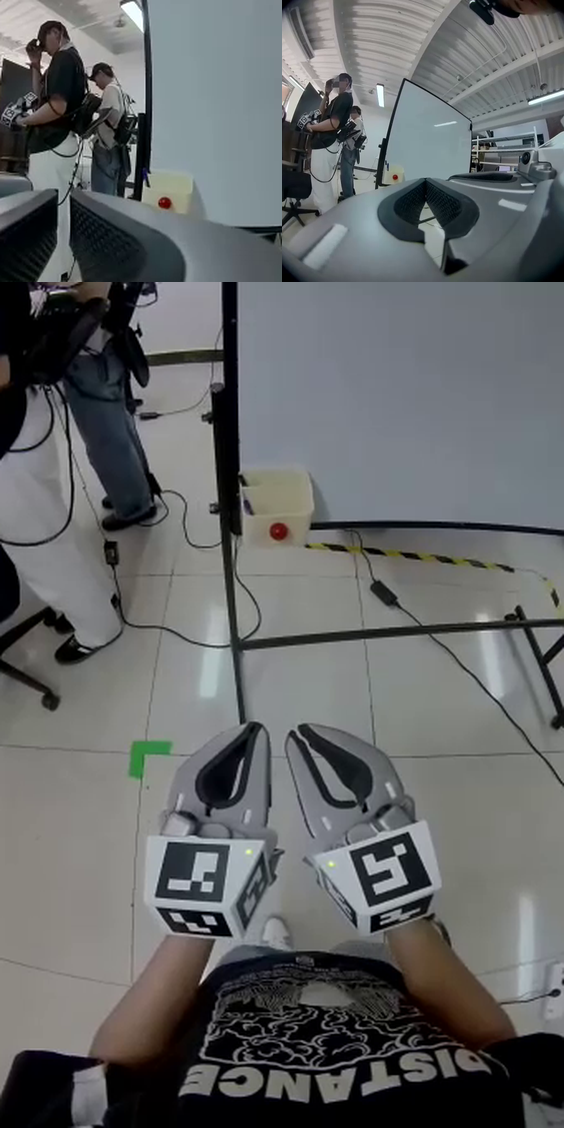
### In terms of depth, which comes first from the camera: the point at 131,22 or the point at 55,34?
Going with the point at 55,34.

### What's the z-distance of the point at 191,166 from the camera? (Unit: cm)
Around 59.1 cm.

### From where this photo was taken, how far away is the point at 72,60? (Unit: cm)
It's 93.4 cm away.

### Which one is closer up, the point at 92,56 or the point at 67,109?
That's the point at 67,109.

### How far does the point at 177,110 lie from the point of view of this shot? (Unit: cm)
That's 59.1 cm.

